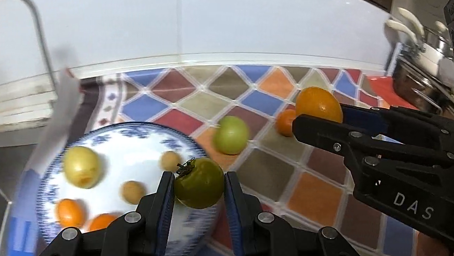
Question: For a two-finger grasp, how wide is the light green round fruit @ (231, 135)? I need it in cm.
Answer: 4 cm.

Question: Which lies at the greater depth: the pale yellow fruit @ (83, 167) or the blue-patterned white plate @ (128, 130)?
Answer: The blue-patterned white plate.

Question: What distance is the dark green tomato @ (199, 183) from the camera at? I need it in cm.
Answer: 11 cm.

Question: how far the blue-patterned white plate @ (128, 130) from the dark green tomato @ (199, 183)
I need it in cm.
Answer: 22 cm.

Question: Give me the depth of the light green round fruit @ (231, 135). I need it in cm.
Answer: 26 cm.

